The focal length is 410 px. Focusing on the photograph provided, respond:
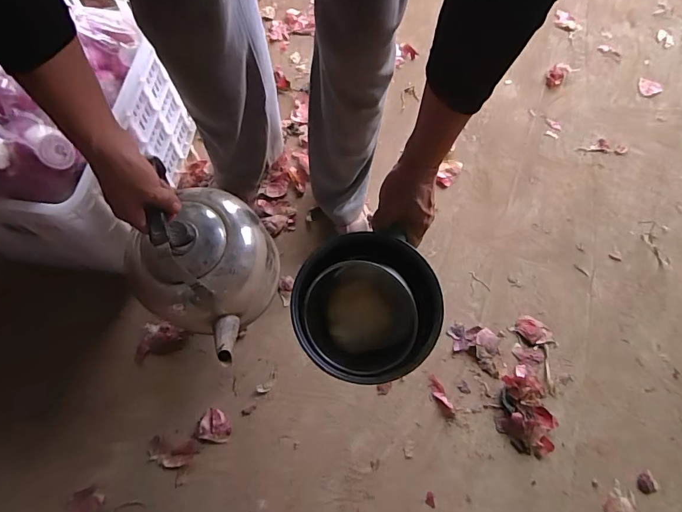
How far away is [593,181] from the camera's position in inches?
40.91

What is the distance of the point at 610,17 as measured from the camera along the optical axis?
1285 mm

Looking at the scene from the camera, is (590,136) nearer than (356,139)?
No

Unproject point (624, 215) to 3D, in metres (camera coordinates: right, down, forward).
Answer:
(0.684, -0.098, 0.986)

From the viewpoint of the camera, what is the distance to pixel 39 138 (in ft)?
2.017

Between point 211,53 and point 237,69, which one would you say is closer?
point 211,53

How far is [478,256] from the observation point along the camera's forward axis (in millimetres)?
954

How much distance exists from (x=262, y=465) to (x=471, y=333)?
1.621 feet

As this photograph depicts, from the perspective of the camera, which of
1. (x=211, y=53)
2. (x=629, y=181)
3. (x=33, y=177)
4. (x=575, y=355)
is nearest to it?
(x=211, y=53)

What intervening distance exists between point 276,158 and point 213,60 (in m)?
0.408

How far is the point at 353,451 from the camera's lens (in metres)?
0.799

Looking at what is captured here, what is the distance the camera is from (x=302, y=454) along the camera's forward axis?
0.792 meters

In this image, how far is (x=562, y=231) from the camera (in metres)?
0.982

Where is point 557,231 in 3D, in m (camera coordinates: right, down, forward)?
(0.519, -0.060, 0.984)

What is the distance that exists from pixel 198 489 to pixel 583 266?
3.049 ft

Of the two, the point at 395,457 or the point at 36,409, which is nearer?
the point at 395,457

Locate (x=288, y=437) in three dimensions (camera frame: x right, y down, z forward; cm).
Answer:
(-10.0, 34.6, 80.0)

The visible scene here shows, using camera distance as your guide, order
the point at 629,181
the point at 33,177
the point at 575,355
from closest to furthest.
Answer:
the point at 33,177 < the point at 575,355 < the point at 629,181

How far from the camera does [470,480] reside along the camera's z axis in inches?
31.08

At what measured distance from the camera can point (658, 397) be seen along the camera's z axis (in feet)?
2.745

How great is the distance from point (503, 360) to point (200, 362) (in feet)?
2.032

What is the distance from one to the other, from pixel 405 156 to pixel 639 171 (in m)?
0.910

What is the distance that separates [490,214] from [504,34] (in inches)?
27.21
